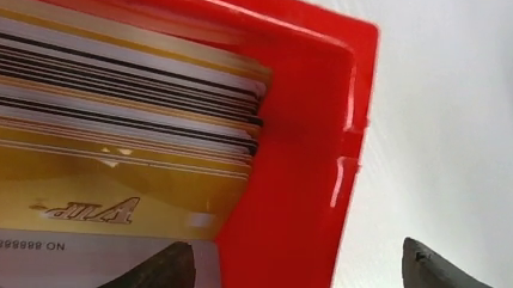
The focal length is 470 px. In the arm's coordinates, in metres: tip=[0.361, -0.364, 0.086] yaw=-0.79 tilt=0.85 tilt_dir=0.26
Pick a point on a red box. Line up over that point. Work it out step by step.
Red box: at (280, 237)
Where the gripper would land: (296, 253)
Gap right in the picture ≈ -0.003 m
Gap up in the picture ≈ 0.004 m
Picture right, in the arm's axes = (cos(yaw), sin(yaw)) = (cos(-0.79), sin(-0.79)) = (0.704, -0.710)
Picture up, in the arm's axes = (-sin(yaw), cos(yaw)) = (0.710, 0.704)
Move = gap right · picture right + gap up · picture up = -0.003 · (0.704, -0.710) + 0.004 · (0.710, 0.704) = (0.001, 0.005) m
Goal = tip + move = (0.361, -0.364) + (0.001, 0.005) = (0.362, -0.359) m
Length of the move = √(0.001² + 0.005²) = 0.005 m
Lined up before moving (within 0.02 m)? 0.005 < 0.02, so yes
